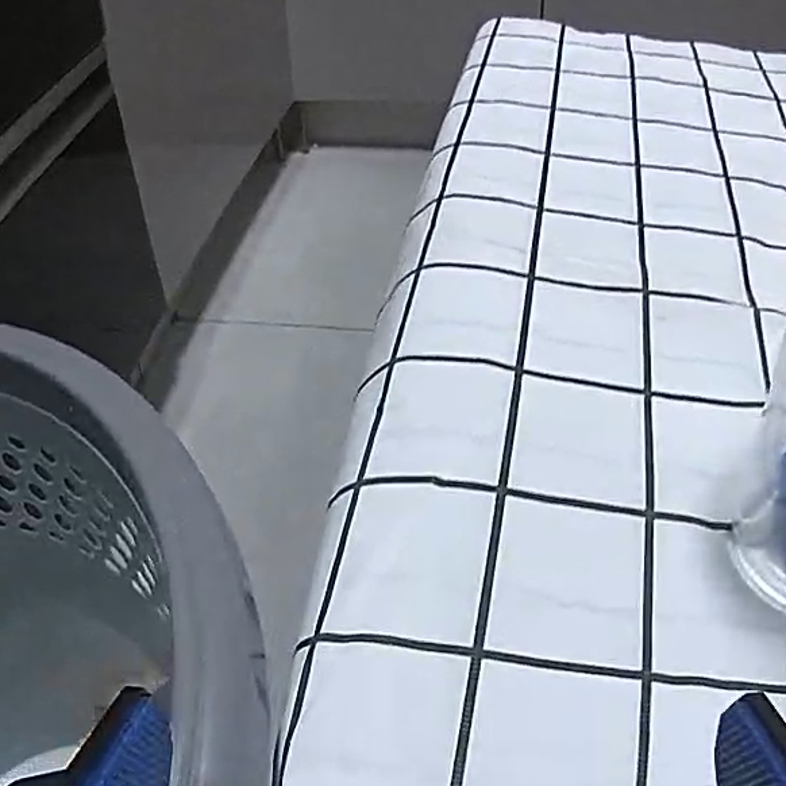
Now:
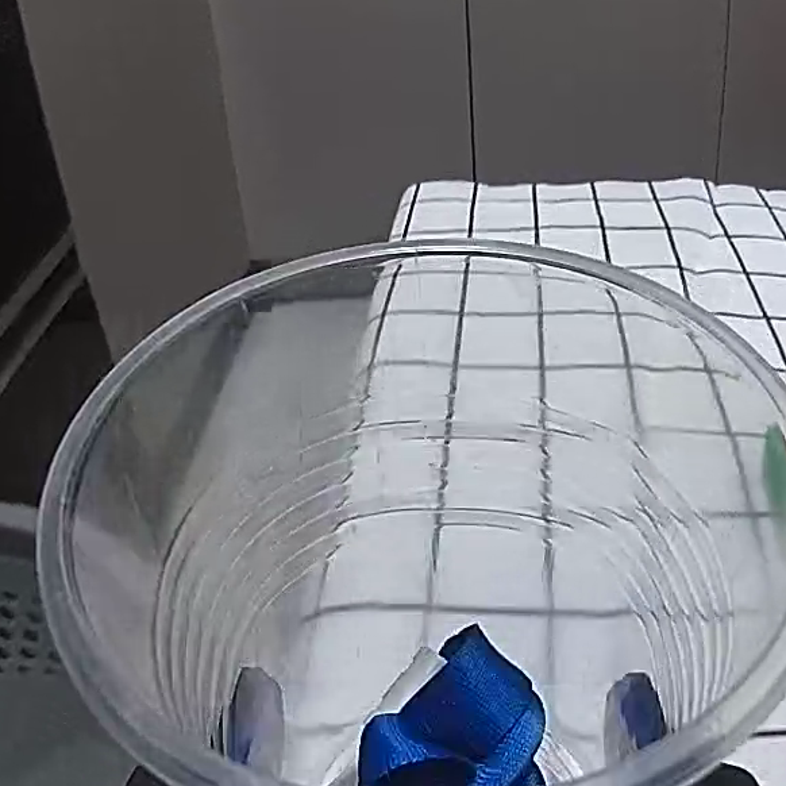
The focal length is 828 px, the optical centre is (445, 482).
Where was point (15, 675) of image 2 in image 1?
out of view
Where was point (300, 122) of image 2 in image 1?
out of view
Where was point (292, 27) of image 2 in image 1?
out of view
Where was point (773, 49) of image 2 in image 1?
out of view
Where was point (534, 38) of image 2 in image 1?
out of view
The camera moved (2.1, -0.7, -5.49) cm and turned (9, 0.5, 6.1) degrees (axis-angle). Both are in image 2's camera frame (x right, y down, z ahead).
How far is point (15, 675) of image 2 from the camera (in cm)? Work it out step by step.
Same point in image 1: out of view, so can't triangulate
Estimated depth ≈ 32.3 cm
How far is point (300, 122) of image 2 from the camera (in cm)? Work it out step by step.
Same point in image 1: out of view, so can't triangulate
Estimated depth ≈ 109.1 cm
